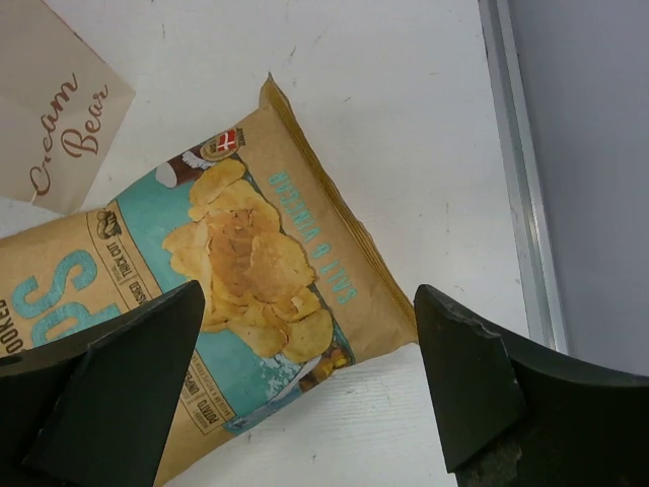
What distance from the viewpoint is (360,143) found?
32.3cm

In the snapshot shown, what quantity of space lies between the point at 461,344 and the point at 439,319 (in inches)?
0.74

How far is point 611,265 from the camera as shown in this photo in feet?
0.974

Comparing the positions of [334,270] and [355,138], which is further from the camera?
[355,138]

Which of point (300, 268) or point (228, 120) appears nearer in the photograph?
point (300, 268)

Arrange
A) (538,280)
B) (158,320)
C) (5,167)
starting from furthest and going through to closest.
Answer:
(538,280) → (5,167) → (158,320)

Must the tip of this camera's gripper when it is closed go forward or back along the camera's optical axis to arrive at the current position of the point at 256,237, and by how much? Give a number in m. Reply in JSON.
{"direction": "forward", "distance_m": 0.086}

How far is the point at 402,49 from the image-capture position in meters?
0.334

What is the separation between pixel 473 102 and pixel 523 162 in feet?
0.219

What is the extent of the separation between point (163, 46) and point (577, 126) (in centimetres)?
34.1

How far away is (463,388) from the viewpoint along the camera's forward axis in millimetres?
101

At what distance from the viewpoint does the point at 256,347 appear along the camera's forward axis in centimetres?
23.0

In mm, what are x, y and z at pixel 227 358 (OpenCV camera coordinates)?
(-56, 62, 227)

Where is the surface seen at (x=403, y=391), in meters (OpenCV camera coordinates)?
(0.060, 0.109, 0.306)

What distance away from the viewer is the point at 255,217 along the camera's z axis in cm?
23.7

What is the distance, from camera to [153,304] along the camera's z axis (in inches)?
4.61

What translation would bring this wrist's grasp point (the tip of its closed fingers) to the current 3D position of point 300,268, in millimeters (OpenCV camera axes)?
(-8, -5, 90)

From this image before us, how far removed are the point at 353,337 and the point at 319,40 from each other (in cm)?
24.6

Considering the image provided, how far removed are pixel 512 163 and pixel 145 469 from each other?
333 millimetres

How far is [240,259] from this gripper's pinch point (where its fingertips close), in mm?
94

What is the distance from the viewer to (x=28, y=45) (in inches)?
7.93

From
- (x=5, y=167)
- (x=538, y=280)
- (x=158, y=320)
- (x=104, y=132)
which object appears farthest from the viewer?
(x=538, y=280)

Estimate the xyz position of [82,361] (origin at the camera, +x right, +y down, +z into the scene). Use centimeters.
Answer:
(-4.7, 2.2, 7.7)

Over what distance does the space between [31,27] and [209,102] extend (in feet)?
0.435

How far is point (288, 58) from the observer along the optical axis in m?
0.327

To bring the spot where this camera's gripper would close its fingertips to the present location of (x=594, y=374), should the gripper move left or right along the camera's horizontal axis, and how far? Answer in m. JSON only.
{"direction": "right", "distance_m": 0.054}

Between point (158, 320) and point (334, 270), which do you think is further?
point (334, 270)
